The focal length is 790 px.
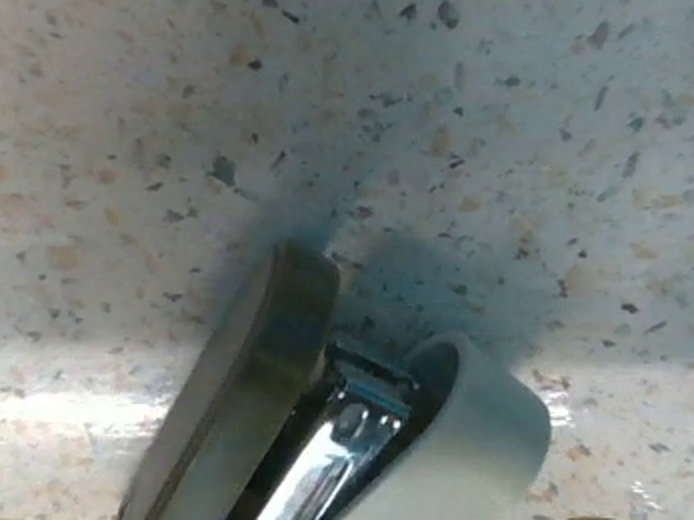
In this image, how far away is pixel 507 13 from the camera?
0.322 ft

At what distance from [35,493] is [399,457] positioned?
0.064 m

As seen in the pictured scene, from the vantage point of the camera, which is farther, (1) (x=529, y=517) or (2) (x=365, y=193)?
(1) (x=529, y=517)

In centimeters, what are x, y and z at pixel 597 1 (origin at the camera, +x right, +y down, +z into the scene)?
(3.0, -3.2, 9.8)

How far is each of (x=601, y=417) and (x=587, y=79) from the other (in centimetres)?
5.0

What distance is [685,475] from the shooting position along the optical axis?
0.403 ft

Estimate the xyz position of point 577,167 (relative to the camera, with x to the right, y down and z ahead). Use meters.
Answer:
(0.030, -0.012, 0.105)

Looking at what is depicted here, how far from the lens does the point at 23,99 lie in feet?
0.331

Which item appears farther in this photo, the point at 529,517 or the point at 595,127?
the point at 529,517

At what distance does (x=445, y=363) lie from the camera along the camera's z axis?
0.347 ft

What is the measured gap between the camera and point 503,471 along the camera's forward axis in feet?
0.325

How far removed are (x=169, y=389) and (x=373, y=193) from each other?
0.043 meters

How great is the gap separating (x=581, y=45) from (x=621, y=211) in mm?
23

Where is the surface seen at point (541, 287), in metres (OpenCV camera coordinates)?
(0.027, 0.004, 0.111)

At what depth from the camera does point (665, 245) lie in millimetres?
110

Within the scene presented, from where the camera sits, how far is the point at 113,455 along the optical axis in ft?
0.397

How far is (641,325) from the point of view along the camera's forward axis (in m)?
0.114

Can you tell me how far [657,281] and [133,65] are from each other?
0.077 m

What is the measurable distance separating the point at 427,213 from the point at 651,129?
1.20 inches

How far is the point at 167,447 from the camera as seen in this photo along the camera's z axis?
109 millimetres

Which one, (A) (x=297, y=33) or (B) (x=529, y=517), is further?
(B) (x=529, y=517)
